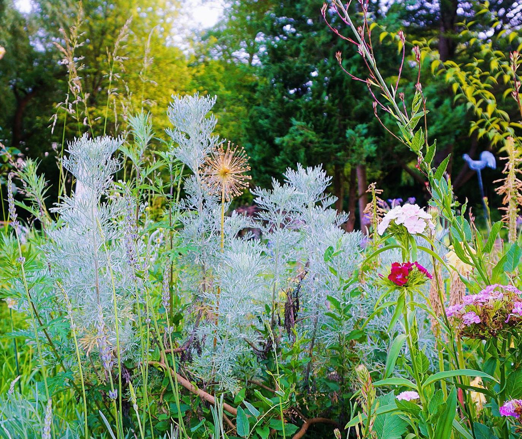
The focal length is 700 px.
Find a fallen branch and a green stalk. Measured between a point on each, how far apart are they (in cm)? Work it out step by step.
Fallen branch: at (194, 387), depth ≈ 157.7 cm
Green stalk: at (116, 320), depth ≈ 127.2 cm
Difference across the image ≈ 22.6 cm
Depth difference = 157.7 - 127.2 = 30.5 cm
Straight-line distance = √(difference across the image² + depth difference²) = √(22.6² + 30.5²) = 38.0 cm
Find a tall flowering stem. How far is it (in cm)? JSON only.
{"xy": [24, 278], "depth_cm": 148.5}
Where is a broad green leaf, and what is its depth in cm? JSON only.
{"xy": [456, 374], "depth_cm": 121.1}
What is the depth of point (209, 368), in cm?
162.5
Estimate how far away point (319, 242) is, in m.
1.831
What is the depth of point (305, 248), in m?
1.843
